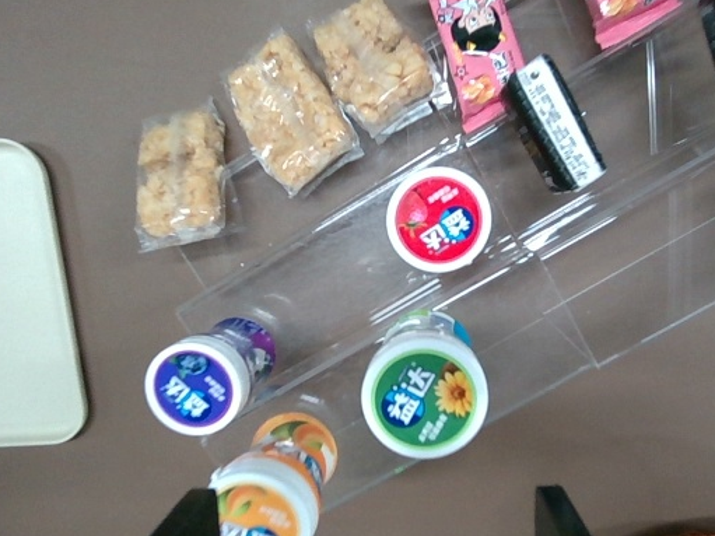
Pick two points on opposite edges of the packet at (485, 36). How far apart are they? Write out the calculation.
True size ~ 4.6 cm
Edge pixels: (446, 50), (511, 28)
Apparent size = sqrt((511 - 446)**2 + (50 - 28)**2) = 69 px
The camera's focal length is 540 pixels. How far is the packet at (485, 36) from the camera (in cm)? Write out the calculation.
Depth = focal length * true size / apparent size = 540 * 4.6 / 69 = 36.0 cm
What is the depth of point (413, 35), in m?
0.395
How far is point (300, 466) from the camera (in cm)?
26.1
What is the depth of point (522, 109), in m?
0.300
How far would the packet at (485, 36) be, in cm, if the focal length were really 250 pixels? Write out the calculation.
Depth = focal length * true size / apparent size = 250 * 4.6 / 69 = 16.7 cm
